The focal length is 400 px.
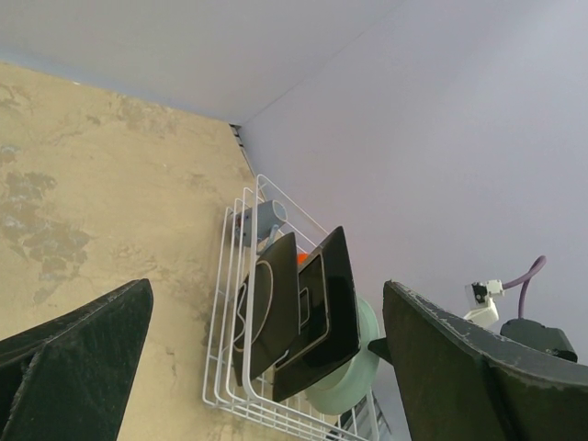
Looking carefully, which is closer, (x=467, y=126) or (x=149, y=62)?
(x=149, y=62)

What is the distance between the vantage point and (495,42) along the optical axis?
775mm

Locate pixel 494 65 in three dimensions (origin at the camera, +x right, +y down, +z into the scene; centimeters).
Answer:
(39.1, -30.2, 77.7)

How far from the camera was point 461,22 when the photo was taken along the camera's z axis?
801mm

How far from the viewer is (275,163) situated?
3.326ft

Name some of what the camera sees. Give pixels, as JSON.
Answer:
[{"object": "grey-blue mug", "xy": [263, 220]}]

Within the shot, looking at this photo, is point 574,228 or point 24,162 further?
point 574,228

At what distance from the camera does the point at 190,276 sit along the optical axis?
2.056ft

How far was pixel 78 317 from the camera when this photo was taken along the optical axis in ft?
0.33

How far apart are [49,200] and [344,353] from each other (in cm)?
41.2

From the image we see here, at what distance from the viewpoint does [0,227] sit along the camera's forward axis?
422 mm

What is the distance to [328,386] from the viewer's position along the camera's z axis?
624 mm

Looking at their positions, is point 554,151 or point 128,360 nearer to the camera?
point 128,360

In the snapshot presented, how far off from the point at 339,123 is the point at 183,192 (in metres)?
0.41

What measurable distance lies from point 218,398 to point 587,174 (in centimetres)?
72.7

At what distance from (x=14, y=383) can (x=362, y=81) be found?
0.92m

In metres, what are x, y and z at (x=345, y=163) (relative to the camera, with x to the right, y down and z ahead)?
(0.120, -0.131, 0.926)

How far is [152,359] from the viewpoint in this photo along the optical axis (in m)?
0.50
